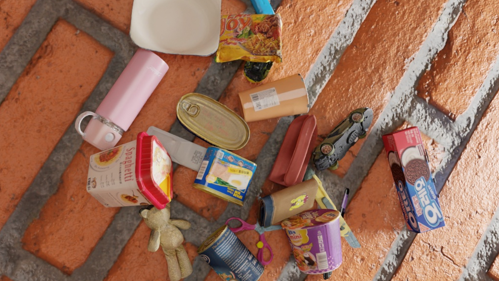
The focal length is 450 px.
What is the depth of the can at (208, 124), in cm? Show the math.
Edges: (178, 102), (248, 141)
True span across the line of sight ≈ 15.2 cm
Span in pixels = √((248 - 178)² + (141 - 102)²) = 80 px
Distance from the camera = focal length · true span / span in pixels = 450 · 15.2 / 80 = 85.5 cm
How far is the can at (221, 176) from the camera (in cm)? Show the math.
Edges: (200, 165), (249, 184)
True span across the line of sight ≈ 10.0 cm
Span in pixels = √((249 - 200)² + (184 - 165)²) = 53 px
Distance from the camera = focal length · true span / span in pixels = 450 · 10.0 / 53 = 84.9 cm
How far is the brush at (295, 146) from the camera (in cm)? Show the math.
Edges: (311, 114), (283, 185)
True span across the line of sight ≈ 14.6 cm
Span in pixels = √((311 - 283)² + (185 - 114)²) = 76 px
Distance from the camera = focal length · true span / span in pixels = 450 · 14.6 / 76 = 86.4 cm
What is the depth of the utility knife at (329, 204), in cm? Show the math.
Edges: (307, 169), (355, 248)
True span across the line of sight ≈ 18.3 cm
Span in pixels = √((355 - 307)² + (248 - 169)²) = 92 px
Distance from the camera = focal length · true span / span in pixels = 450 · 18.3 / 92 = 89.5 cm
